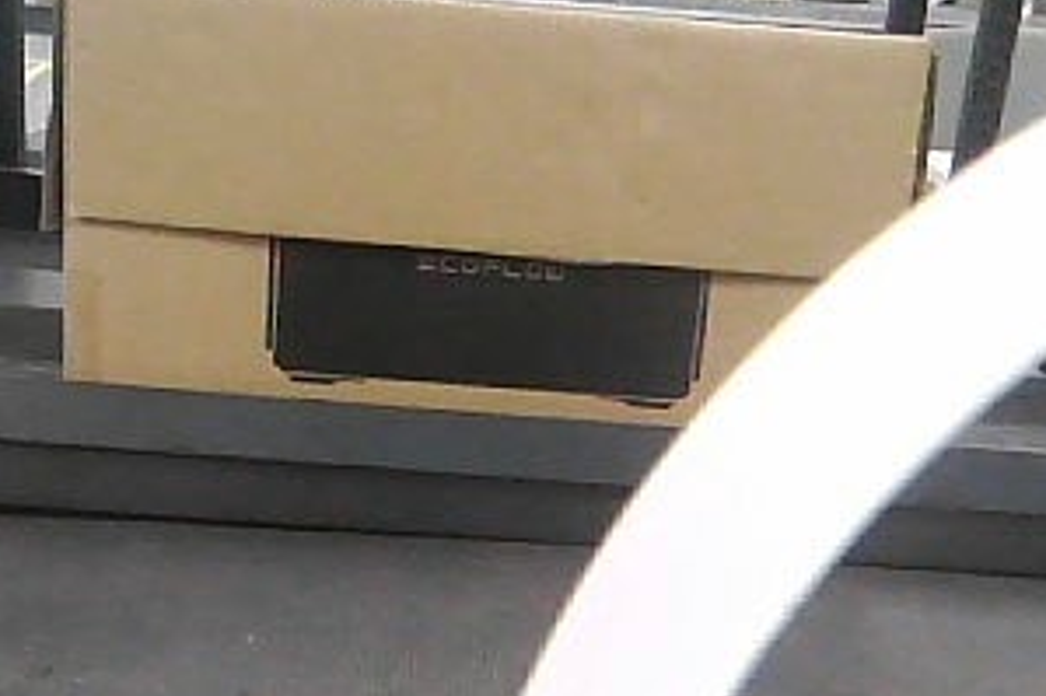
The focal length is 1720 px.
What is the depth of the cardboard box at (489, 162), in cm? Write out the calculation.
Real size ≈ 21.6 cm
Endpoints: (471, 408), (501, 4)
Size in pixels = √((501 − 471)² + (408 − 4)²) = 405 px
Depth = focal length × real size ÷ size in pixels = 1720 × 21.6 ÷ 405 = 91.7 cm
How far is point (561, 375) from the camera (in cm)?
97.3
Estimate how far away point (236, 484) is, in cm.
96.9
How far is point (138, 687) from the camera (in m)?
0.806
